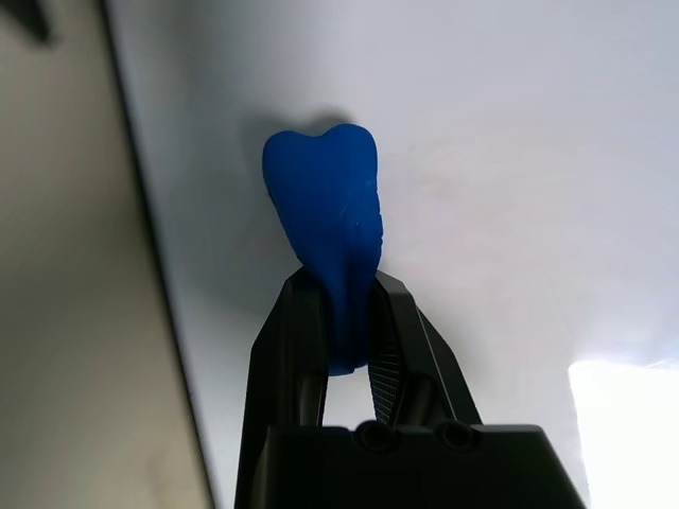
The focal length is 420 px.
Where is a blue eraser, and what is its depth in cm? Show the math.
Position in the image: (319, 177)
Edge pixels: (317, 136), (343, 373)
Span in the image = √((343 - 317)² + (373 - 136)²) = 238 px
Real span ≈ 6.7 cm
Distance from the camera = focal length × real span / span in the image = 420 × 6.7 / 238 = 11.8 cm
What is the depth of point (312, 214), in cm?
11.7
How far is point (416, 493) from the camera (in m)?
0.06
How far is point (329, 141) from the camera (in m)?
0.12
